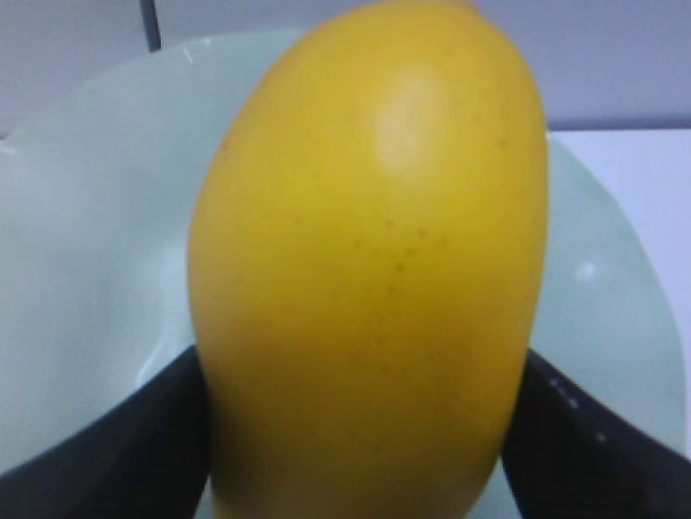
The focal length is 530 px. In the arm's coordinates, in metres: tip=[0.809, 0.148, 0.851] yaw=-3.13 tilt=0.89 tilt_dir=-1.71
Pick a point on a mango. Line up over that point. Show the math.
Mango: pixel (366, 261)
Going straight down, the gripper lands at: (355, 380)
Gap right in the image ≈ -0.009 m (as if seen from straight overhead; perspective puts the point's pixel right of the landing spot)
Gap up in the image ≈ 0.003 m
Image right, in the arm's axes = (cos(yaw), sin(yaw)) = (cos(-3.13), sin(-3.13)) = (-1.000, -0.012)
Image up, in the arm's axes = (-sin(yaw), cos(yaw)) = (0.012, -1.000)
Move = gap right × image right + gap up × image up = -0.009 × (-1.000, -0.012) + 0.003 × (0.012, -1.000) = (0.009, -0.003) m
Target = tip + move = (0.809, 0.148) + (0.009, -0.003) = (0.818, 0.145) m
Length of the move = √(0.009² + (-0.003)²) = 0.009 m
Lined up before the move (within 0.02 m)? 0.009 < 0.02, so yes
